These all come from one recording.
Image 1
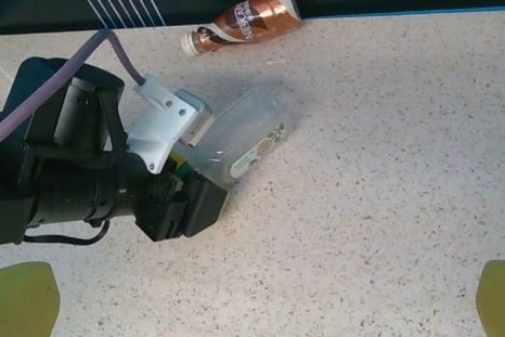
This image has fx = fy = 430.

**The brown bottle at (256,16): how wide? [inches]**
Approximately 2.0 in.

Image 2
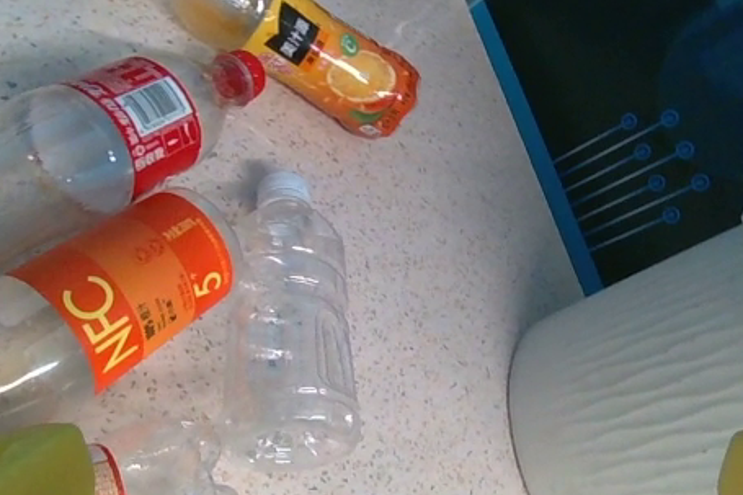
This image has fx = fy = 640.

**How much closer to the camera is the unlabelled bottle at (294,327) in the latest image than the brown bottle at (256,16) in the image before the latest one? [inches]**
9.9 in.

